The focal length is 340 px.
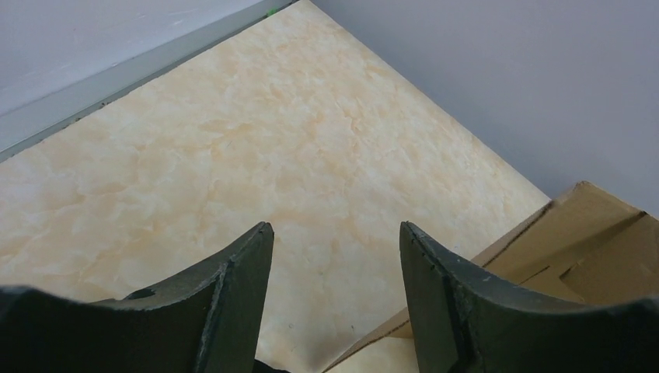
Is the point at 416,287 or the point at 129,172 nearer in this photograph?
the point at 416,287

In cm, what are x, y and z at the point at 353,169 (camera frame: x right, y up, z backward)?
(2.0, 1.8, -36.3)

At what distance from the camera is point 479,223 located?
0.448m

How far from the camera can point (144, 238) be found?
8.18 inches

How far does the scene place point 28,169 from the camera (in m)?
0.194

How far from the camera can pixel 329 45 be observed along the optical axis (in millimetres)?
505

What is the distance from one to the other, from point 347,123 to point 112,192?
0.264 meters

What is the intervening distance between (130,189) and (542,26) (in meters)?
0.643

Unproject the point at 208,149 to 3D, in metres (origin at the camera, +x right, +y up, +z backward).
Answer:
(-0.103, 0.030, -0.273)

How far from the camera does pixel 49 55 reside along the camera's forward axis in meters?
0.229

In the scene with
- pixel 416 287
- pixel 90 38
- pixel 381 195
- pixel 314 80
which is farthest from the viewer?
pixel 314 80

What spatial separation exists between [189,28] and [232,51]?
0.052m

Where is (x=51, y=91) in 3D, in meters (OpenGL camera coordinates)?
(-0.203, 0.068, -0.238)

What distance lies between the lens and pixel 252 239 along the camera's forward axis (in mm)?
118

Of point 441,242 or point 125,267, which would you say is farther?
point 441,242

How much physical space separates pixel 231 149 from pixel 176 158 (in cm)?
4.8

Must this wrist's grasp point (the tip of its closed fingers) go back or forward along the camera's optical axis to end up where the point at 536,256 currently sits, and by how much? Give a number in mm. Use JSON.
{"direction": "forward", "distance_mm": 27}

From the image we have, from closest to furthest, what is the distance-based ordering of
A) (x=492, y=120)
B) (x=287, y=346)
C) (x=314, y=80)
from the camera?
1. (x=287, y=346)
2. (x=314, y=80)
3. (x=492, y=120)

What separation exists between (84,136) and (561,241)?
298 mm

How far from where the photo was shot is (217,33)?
379 mm

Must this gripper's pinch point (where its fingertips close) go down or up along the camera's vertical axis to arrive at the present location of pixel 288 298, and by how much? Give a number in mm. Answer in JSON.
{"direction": "down", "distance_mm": 59}

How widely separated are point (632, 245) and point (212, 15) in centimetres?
43.8

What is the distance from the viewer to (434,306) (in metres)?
0.096

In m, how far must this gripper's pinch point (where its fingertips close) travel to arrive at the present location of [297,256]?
0.121

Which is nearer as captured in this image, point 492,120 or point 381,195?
point 381,195

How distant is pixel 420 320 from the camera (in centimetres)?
11.0

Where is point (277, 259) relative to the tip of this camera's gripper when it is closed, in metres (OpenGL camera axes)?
(-0.043, -0.035, -0.101)
